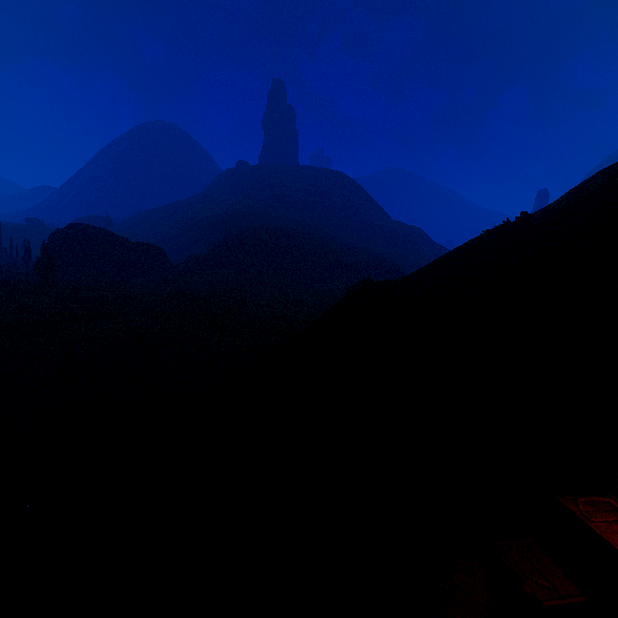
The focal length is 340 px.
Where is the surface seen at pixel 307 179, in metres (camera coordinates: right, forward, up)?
(-0.27, 76.80, 29.94)

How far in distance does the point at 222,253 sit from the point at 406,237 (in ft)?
133

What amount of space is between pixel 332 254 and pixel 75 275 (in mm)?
27254

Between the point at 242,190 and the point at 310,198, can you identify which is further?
the point at 242,190

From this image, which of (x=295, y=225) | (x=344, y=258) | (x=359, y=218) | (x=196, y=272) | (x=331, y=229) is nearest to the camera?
(x=196, y=272)

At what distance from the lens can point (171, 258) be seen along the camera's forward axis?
53.2 metres

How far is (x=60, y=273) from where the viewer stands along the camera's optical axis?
3082 cm

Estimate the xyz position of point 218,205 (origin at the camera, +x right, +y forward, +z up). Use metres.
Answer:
(-18.55, 68.34, 21.18)

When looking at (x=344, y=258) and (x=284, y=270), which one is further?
(x=344, y=258)

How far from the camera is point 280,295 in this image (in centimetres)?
2714

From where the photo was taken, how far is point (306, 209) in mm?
64440

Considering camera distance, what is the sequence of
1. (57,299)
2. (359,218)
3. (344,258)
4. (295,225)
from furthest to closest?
(359,218) → (295,225) → (344,258) → (57,299)

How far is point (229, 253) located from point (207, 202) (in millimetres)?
40894

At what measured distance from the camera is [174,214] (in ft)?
224

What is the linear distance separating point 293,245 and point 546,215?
31157 millimetres

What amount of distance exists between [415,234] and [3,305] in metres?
64.4

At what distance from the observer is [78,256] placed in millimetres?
31017

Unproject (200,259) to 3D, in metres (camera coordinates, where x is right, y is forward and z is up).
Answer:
(-11.55, 35.71, 5.30)

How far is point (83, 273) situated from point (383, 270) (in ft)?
110

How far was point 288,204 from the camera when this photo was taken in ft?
210

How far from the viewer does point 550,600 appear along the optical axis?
3.07m

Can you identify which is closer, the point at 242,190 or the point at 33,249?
the point at 33,249

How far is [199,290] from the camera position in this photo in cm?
2495
